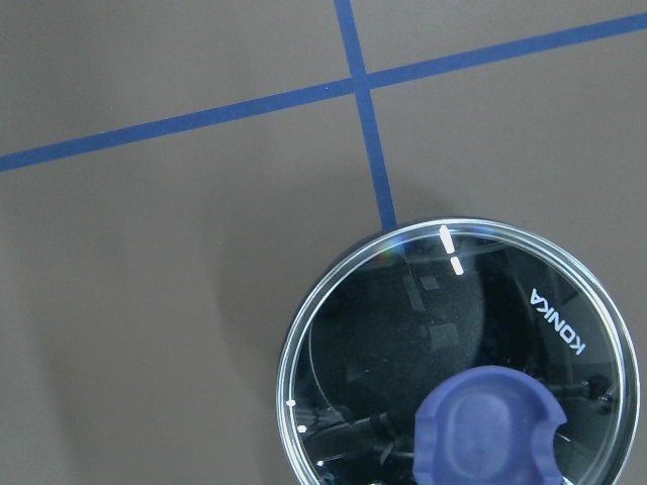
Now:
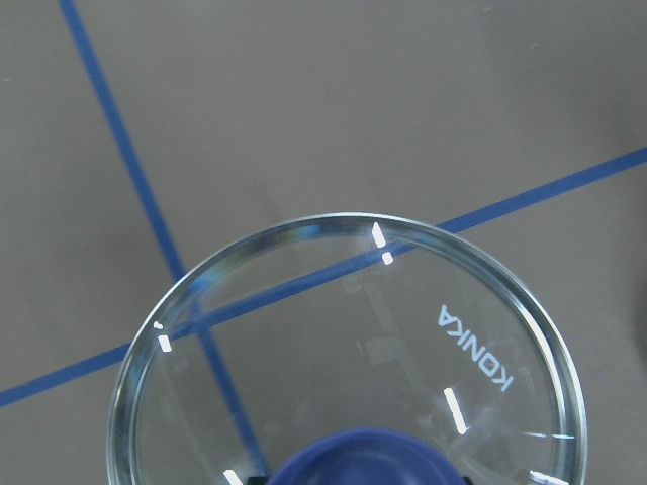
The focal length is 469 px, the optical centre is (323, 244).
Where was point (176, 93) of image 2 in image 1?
out of view
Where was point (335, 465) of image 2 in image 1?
out of view
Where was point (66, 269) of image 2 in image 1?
out of view
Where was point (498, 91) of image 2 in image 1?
[104, 16]
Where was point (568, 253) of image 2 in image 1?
[159, 200]
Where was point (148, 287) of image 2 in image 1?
out of view
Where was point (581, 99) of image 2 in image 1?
[191, 37]
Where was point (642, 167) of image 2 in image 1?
[248, 120]
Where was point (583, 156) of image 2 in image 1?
[186, 99]
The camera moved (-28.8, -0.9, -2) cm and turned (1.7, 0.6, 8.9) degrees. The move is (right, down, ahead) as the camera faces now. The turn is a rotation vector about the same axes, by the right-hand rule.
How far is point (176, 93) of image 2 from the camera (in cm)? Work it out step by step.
Match in image 1: out of view, so can't triangulate
Depth by eye ≈ 32.5 cm
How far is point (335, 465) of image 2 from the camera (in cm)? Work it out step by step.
Match in image 1: out of view, so can't triangulate
Depth by eye ≈ 14.8 cm
